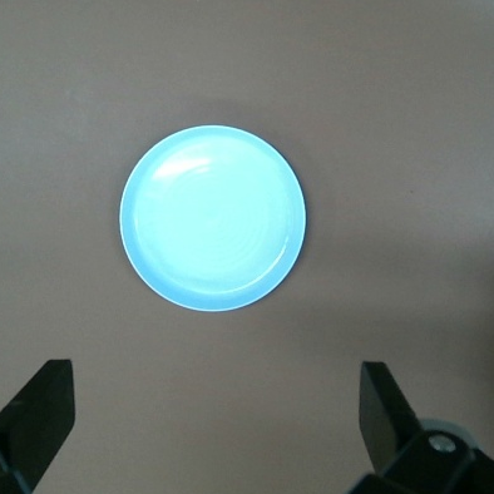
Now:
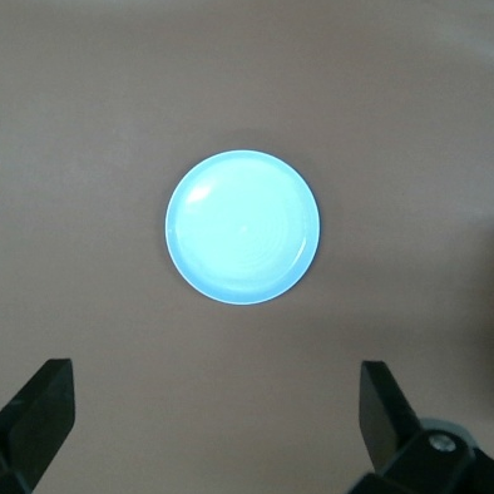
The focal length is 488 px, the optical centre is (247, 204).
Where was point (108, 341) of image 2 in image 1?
[48, 341]
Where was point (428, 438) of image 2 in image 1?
on the gripper
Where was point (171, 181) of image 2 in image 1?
[131, 157]
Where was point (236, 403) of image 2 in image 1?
[193, 424]
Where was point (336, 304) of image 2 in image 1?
[320, 317]
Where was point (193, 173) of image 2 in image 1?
[158, 149]
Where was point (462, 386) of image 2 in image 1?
[464, 427]
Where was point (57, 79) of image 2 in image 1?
[4, 26]
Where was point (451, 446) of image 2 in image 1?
on the gripper
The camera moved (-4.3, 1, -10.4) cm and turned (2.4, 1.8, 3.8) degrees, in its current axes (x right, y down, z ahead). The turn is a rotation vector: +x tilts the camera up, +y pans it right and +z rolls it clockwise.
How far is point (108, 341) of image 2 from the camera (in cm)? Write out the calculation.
Same point in image 1: (48, 341)
Lens distortion: small
Corrected for the turn = (48, 341) rotated by (-2.4, -1.8, -3.8) degrees = (38, 379)
Parallax in x = 38 - 108 = -70 px
Pixels from centre = 38 - 247 = -209 px
Depth = (focal length * move right - pixels from centre * move ahead) / parallax = (488 * (-4.3) - (-209) * (-10.4)) / (-70) = (-2098.4 - 2173.6) / (-70) = -4272 / (-70) = 61.0 cm
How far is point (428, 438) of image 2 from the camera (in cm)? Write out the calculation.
Same point in image 1: it moves with the camera, so can't triangulate
Estimated depth: about 10.8 cm
